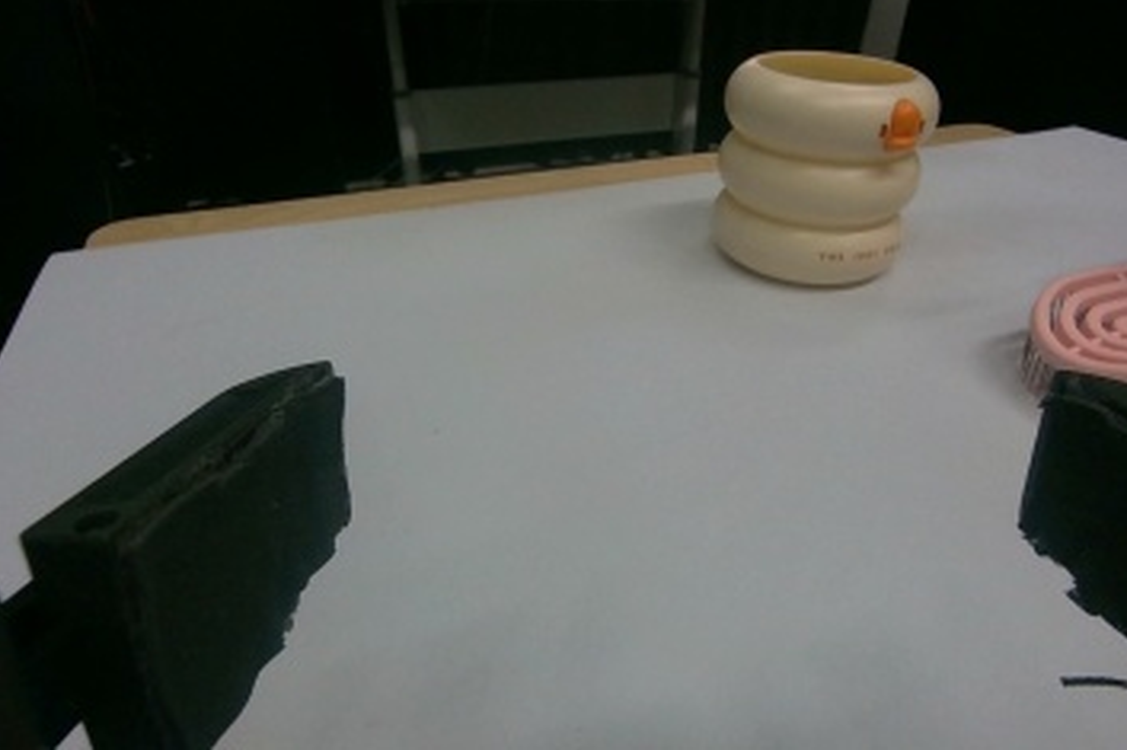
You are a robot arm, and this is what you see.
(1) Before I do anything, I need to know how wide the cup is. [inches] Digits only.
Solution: 3.8
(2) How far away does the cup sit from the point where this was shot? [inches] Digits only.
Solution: 12.1
